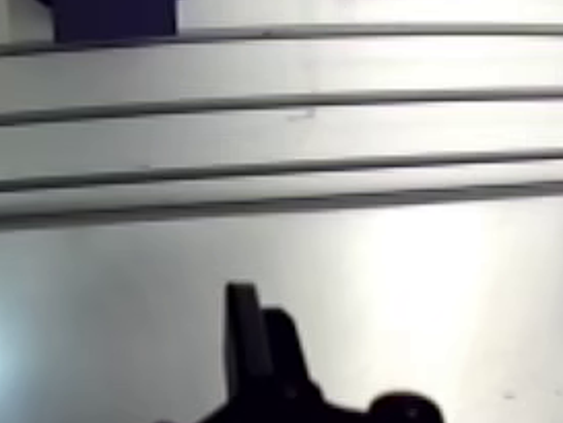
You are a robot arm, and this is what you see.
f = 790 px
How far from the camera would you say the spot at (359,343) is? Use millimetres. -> 635
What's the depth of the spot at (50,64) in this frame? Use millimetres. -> 524
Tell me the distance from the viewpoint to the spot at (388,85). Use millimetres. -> 571
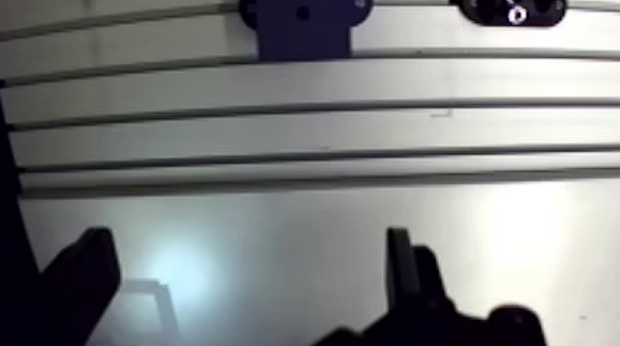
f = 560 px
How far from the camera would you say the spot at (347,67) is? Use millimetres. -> 515
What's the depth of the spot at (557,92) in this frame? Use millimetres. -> 515
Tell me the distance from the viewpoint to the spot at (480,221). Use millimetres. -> 564
